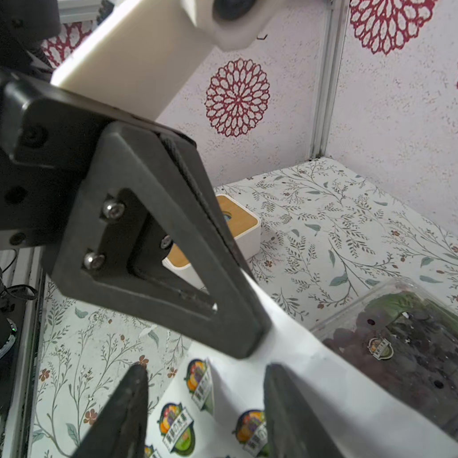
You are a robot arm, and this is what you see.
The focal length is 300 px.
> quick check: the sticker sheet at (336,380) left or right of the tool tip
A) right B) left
A) right
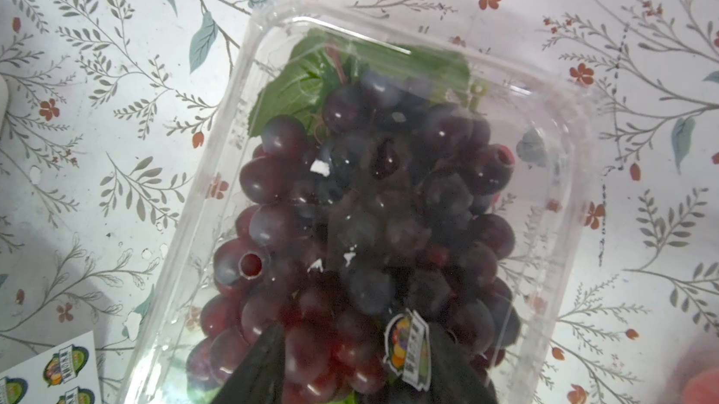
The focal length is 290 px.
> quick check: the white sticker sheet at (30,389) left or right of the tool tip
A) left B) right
A) left
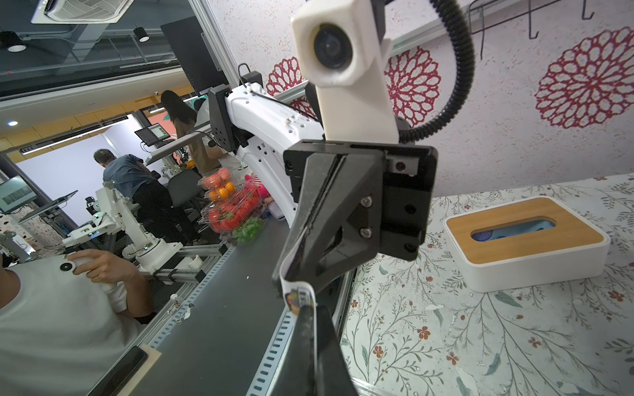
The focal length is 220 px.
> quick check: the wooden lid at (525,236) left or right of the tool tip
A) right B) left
A) right
